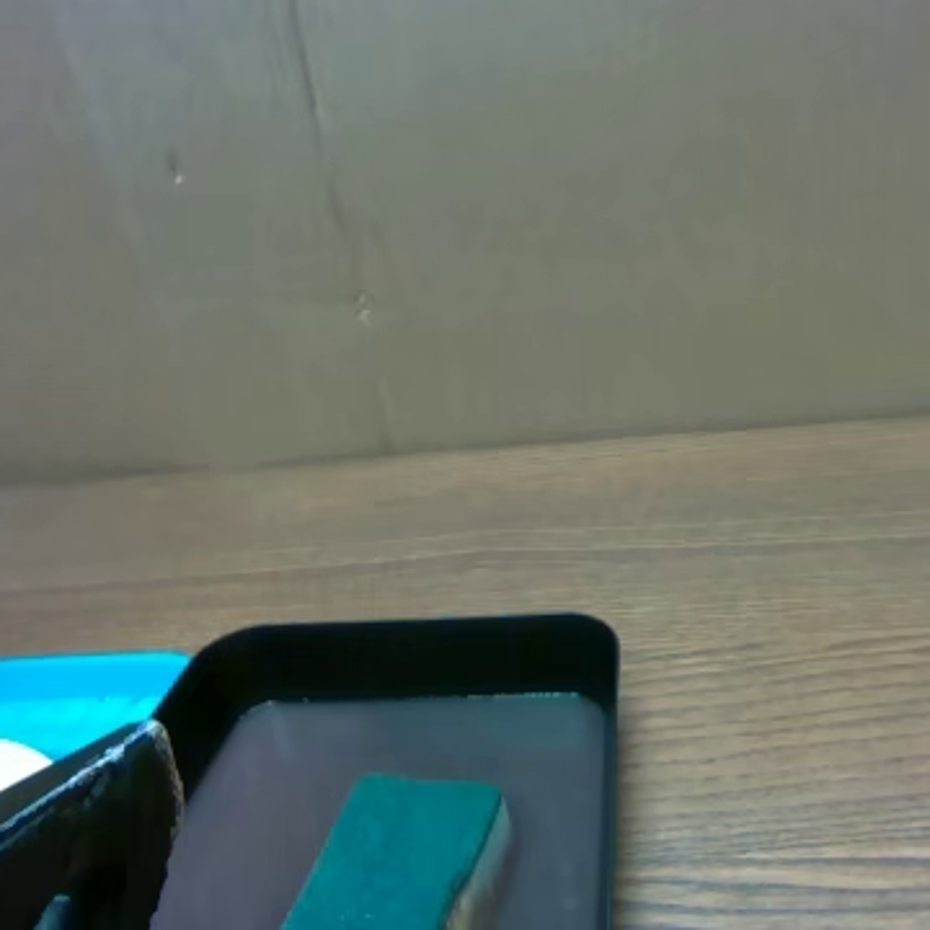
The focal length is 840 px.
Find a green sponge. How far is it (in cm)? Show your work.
Position in the image: (417, 843)
Endpoints: (321, 852), (505, 852)
Size in the image = 505 - 321 = 184 px
Actual size ~ 6.1 cm
Distance from the camera = focal length * actual size / size in the image = 840 * 6.1 / 184 = 27.8 cm
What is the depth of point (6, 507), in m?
0.638
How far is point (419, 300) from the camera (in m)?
0.598
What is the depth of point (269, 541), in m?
0.543
